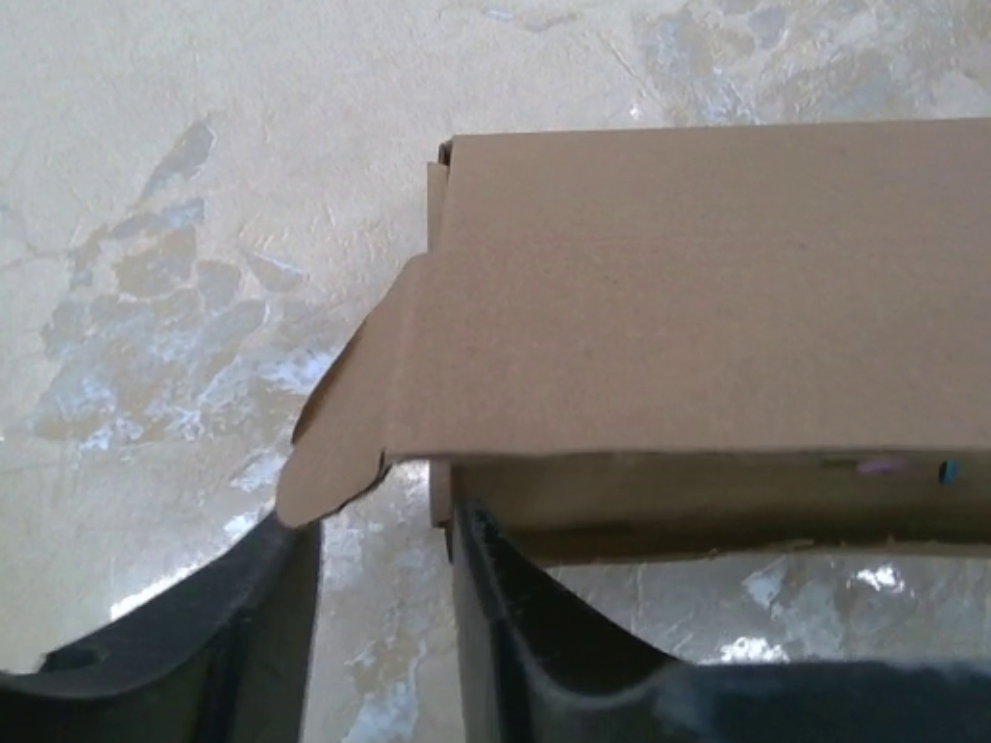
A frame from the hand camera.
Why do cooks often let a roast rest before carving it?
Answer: To help it keep its juices
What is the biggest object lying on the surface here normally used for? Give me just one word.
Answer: Packaging
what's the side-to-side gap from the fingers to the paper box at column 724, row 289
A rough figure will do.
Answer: 0.04 meters to the right
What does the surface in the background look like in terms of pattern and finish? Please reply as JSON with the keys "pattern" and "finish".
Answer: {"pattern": "irregular stone-like patches", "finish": "glossy"}
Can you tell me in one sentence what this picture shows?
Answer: A dark two-fingered gripper reaches toward a brown cardboard box with its lid slightly open, resting on a shiny, mottled pale surface.
